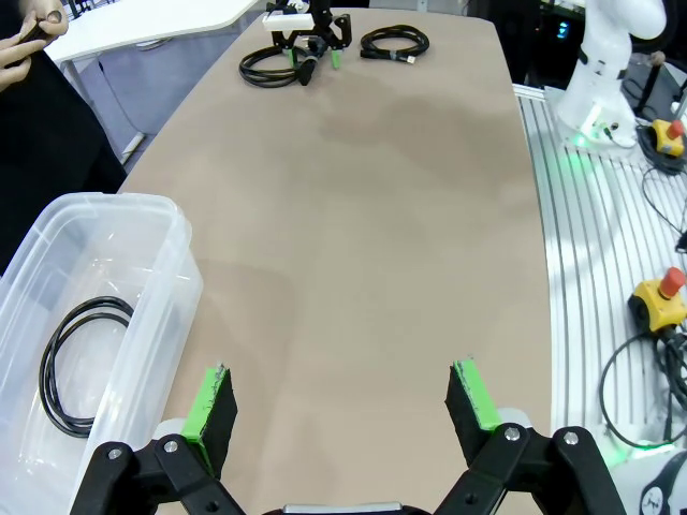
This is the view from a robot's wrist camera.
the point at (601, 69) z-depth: 60.9 centimetres.
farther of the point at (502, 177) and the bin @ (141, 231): The point at (502, 177).
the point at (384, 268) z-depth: 42.0 centimetres.
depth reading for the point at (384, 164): 50.8 centimetres.
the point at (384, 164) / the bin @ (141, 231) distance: 31.6 centimetres.
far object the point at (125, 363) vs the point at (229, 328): The point at (229, 328).
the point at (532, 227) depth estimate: 43.9 centimetres.
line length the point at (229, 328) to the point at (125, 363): 14.1 centimetres.
